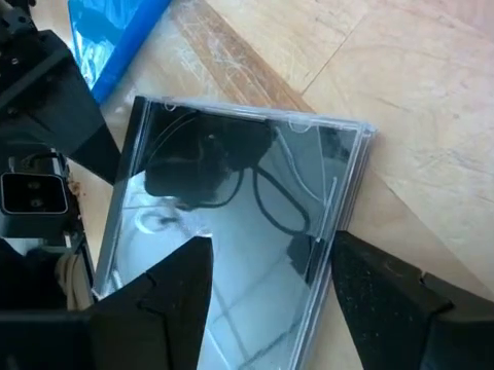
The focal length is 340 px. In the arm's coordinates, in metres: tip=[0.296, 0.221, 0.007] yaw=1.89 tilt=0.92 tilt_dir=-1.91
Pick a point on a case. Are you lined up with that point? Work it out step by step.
Case: pixel (241, 174)
Where the gripper would land if lowered vertically: (298, 242)
Gap right in the picture ≈ -0.028 m
Gap up in the picture ≈ 0.028 m
Picture right, in the arm's axes = (cos(yaw), sin(yaw)) = (cos(1.89), sin(1.89)) = (-0.314, 0.949)
Picture up, in the arm's axes = (-sin(yaw), cos(yaw)) = (-0.949, -0.314)
Move = gap right × picture right + gap up × picture up = -0.028 × (-0.314, 0.949) + 0.028 × (-0.949, -0.314) = (-0.018, -0.035) m
Goal = tip + move = (0.296, 0.221) + (-0.018, -0.035) = (0.278, 0.186) m
Distance to move = √((-0.018)² + (-0.035)²) = 0.039 m
Lined up (within 0.02 m)? 0.039 ≥ 0.02, so no
